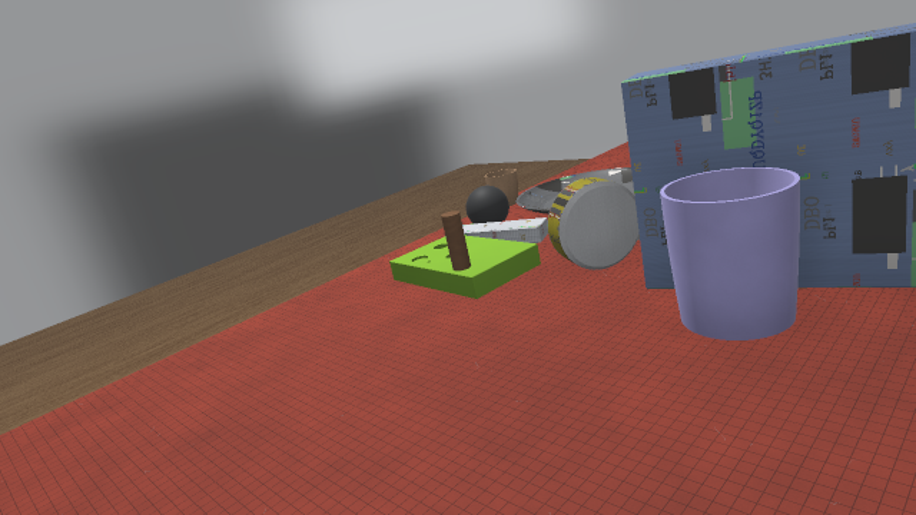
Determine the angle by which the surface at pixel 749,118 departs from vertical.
0°
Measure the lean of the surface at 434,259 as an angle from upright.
89°
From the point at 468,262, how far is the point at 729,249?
263 millimetres
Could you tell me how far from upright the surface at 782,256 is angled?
3°
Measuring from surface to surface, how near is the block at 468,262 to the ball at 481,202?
58 millimetres
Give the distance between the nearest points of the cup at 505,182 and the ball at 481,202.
66 millimetres
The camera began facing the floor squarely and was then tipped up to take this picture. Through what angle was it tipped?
72°
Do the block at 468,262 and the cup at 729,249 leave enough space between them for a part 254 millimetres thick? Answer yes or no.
no
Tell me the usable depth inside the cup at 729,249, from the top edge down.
91 millimetres
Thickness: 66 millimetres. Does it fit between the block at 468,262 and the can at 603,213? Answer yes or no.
no
